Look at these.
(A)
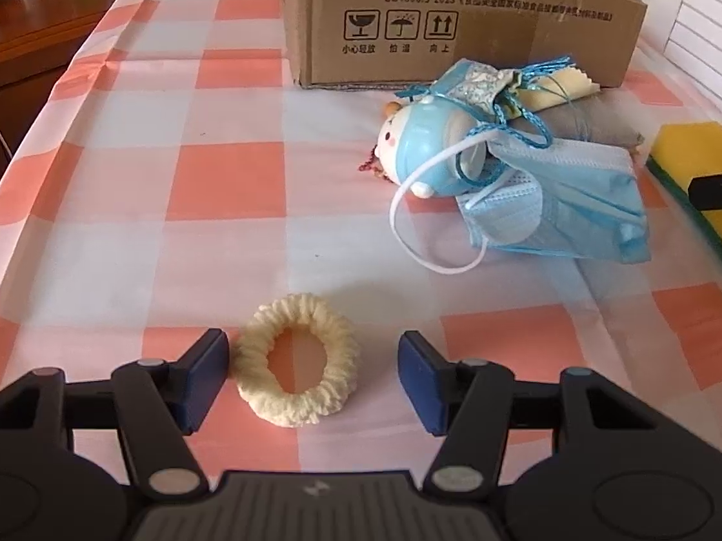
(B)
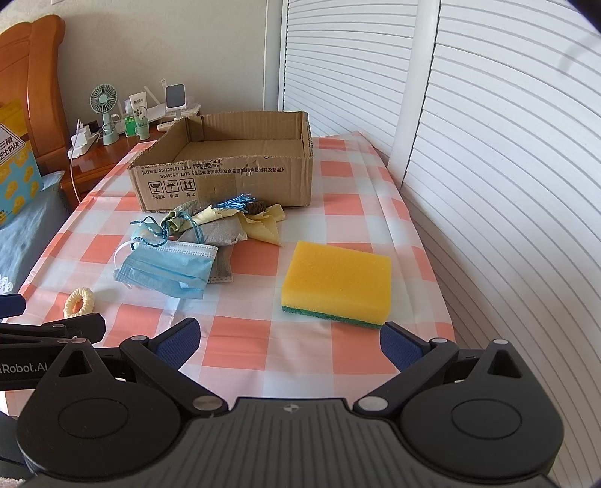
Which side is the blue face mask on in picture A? Right
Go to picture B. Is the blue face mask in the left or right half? Left
